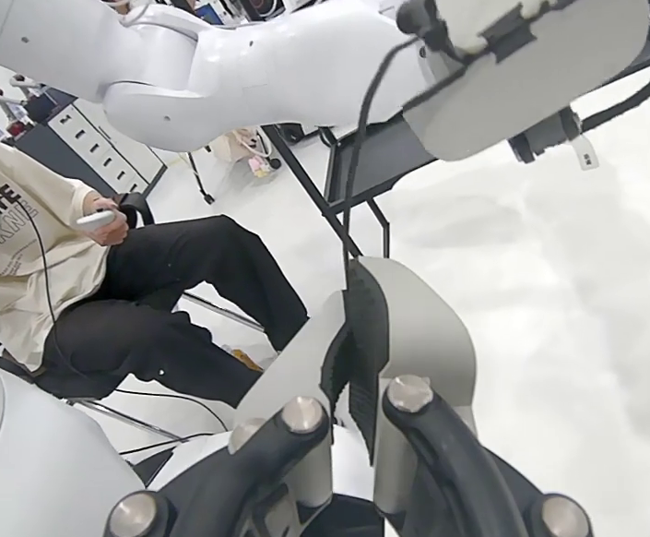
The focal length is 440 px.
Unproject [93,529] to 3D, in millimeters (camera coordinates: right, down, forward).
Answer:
(-176, 198, 355)

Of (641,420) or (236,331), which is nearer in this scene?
(641,420)

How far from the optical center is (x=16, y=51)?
357mm

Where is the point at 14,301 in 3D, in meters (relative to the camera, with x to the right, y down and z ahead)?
(-0.547, 0.060, 0.834)

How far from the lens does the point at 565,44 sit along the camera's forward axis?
0.139 meters

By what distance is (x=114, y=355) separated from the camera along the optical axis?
756mm

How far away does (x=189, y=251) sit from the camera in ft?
2.805

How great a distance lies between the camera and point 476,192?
0.429m

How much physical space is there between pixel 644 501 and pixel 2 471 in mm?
384

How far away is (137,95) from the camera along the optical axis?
0.381m

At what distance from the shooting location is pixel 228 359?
80.6 centimetres

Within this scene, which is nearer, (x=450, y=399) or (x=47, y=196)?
(x=450, y=399)

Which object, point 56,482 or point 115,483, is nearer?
point 56,482

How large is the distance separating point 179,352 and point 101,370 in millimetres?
139

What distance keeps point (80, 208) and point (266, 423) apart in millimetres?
891

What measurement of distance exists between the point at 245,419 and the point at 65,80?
0.402m

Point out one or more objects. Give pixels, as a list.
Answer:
- zip tie (363, 135)

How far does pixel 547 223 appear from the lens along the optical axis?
1.163 feet
